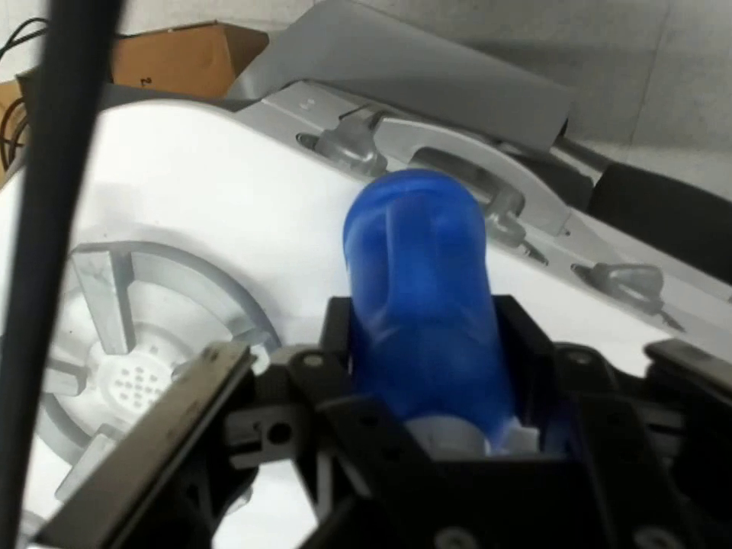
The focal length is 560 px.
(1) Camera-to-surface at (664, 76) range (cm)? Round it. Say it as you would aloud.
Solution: One hundred seven centimetres
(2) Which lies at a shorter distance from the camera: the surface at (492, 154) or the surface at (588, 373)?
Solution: The surface at (588, 373)
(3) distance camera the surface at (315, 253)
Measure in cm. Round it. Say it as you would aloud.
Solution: Twenty-three centimetres
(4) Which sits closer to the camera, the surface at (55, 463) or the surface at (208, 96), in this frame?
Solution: The surface at (55, 463)
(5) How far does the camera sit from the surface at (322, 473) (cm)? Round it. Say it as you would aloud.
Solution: Eleven centimetres
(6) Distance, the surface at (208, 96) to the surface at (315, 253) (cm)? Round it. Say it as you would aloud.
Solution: Sixty-three centimetres
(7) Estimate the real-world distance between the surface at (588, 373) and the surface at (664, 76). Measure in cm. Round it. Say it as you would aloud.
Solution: One hundred thirteen centimetres
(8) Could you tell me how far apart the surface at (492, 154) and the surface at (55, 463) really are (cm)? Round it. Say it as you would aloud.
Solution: Twenty-eight centimetres
